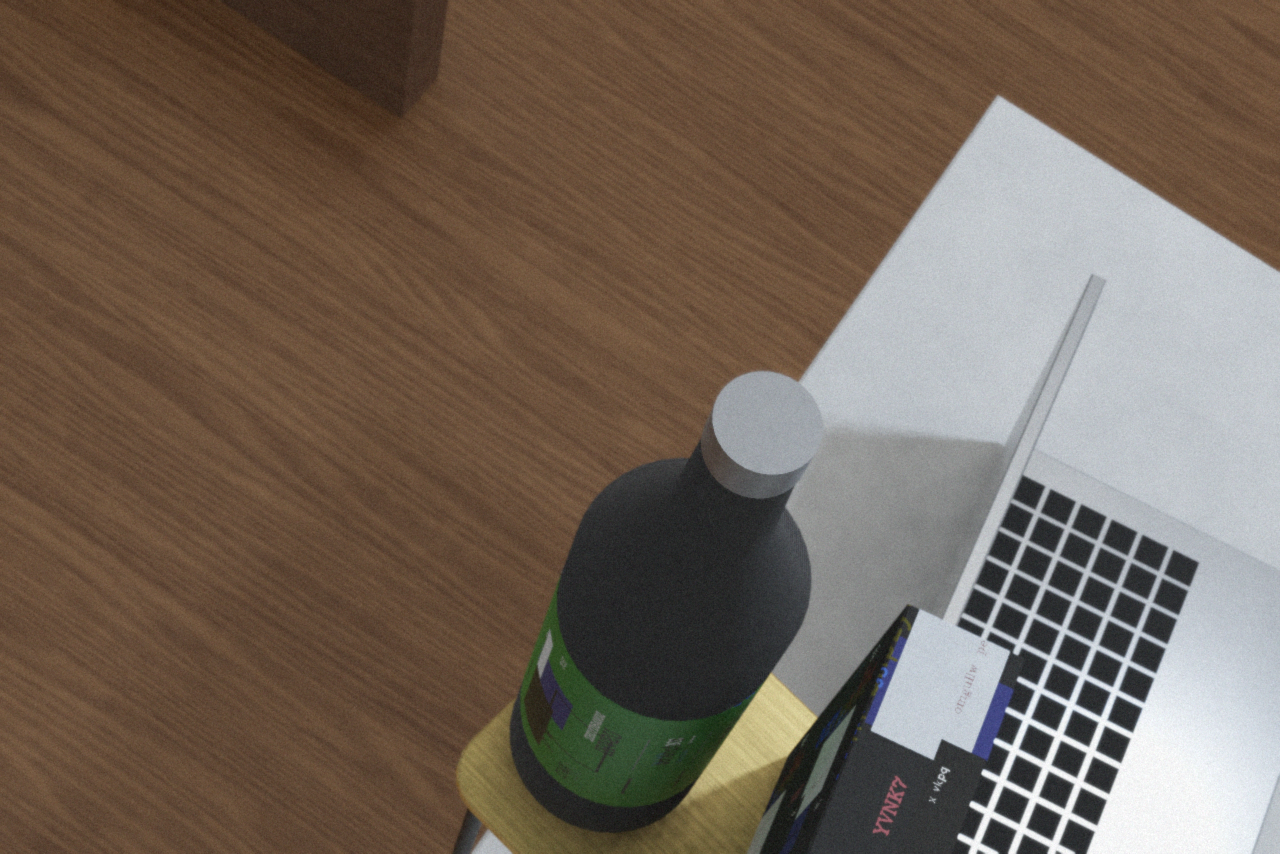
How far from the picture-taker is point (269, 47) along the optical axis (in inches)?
95.31

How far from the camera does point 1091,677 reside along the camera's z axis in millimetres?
1239

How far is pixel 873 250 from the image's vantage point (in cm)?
243.6

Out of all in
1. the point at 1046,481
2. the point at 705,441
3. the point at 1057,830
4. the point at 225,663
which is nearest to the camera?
the point at 705,441

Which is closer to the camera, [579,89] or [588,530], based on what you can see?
[588,530]

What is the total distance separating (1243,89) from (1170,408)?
1.375m

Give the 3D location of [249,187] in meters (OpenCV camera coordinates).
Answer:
(-0.401, -0.246, 2.351)

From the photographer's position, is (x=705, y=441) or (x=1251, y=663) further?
(x=1251, y=663)

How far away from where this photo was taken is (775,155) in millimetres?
2465

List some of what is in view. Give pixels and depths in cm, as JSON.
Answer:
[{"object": "bottle", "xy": [669, 614], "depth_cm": 67.7}]

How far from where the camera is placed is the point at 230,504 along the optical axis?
2.211 m

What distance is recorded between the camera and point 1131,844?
47.40 inches

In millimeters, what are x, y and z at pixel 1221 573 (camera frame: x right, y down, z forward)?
(324, 82, 1276)

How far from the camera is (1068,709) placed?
1229 millimetres

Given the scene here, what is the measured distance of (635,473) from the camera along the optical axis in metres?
0.710

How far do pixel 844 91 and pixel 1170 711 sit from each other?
137.8cm

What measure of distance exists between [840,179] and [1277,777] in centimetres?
132.1

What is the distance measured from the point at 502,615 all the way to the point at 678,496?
5.158 feet
